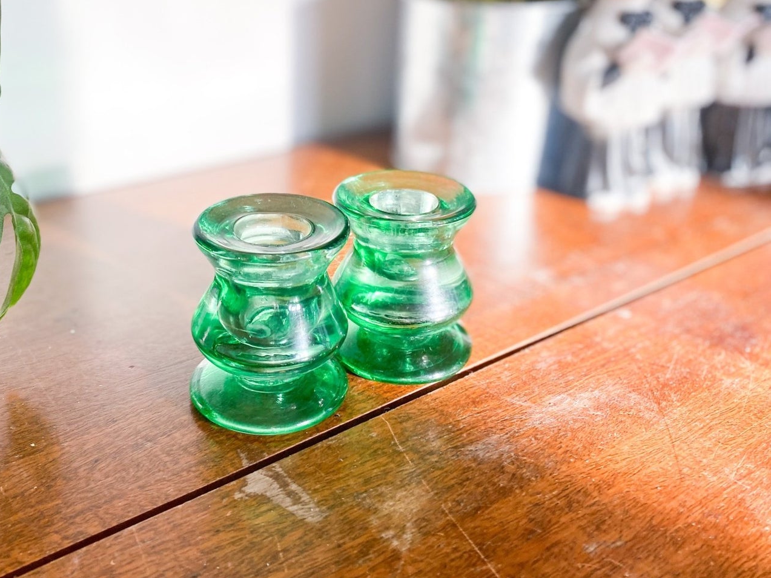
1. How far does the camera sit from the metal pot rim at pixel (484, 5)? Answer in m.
~0.580 m.
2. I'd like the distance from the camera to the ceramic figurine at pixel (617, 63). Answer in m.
~0.574 m.
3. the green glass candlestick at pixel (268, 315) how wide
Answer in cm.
~4.5 cm.
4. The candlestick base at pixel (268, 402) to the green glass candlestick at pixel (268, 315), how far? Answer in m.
~0.030 m.
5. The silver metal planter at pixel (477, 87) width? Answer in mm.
~75 mm.
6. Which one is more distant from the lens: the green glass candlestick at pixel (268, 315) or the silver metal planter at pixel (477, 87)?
The silver metal planter.
